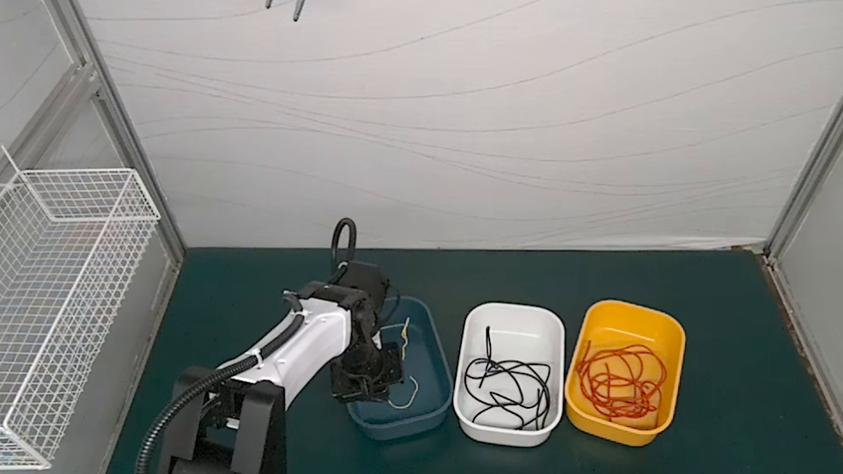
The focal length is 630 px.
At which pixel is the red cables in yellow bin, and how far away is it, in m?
(626, 380), 1.044 m
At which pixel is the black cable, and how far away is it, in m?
(518, 391), 1.029 m
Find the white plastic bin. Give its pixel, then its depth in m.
(512, 358), 1.064 m
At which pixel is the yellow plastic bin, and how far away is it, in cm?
(623, 379), 104.5 cm
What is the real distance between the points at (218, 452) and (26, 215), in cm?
47.2
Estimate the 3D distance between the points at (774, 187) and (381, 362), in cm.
82.7
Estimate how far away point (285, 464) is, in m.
0.568
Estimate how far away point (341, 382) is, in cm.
86.4
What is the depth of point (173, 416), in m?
0.490
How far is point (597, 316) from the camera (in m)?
1.056
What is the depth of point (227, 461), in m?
0.531
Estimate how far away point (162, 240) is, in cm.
120.4
